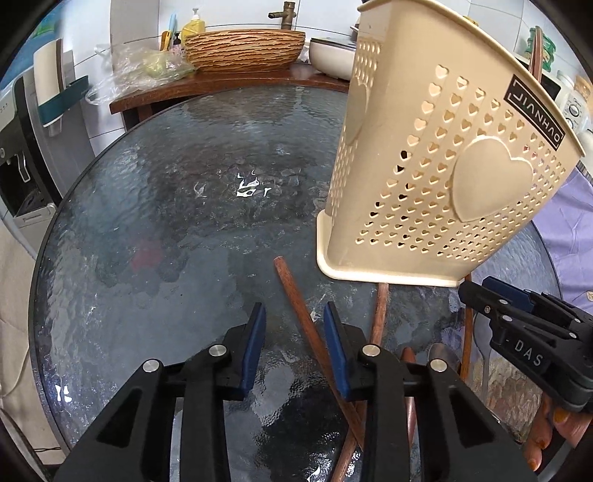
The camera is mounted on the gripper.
- Can you tell how far the spot at pixel (x=308, y=292) is from the camera in millimetres?
= 143
- What is the depth value of the white pot @ (x=334, y=56) in millimetres?
= 453
- Can you estimate how far the spot at pixel (x=154, y=94) is from the spot at pixel (x=235, y=117) in millimetres?
= 382
- I want to know how far the spot at pixel (x=235, y=117) is from the camera. In millimetres, please.
= 287
- Pick the nearer of the spot at pixel (x=409, y=104) and the beige perforated utensil holder @ (x=441, y=178).
= spot at pixel (x=409, y=104)
- Depth check: is the spot at pixel (x=330, y=310) in front of the spot at pixel (x=220, y=97) from the camera's point of view?
= Yes.
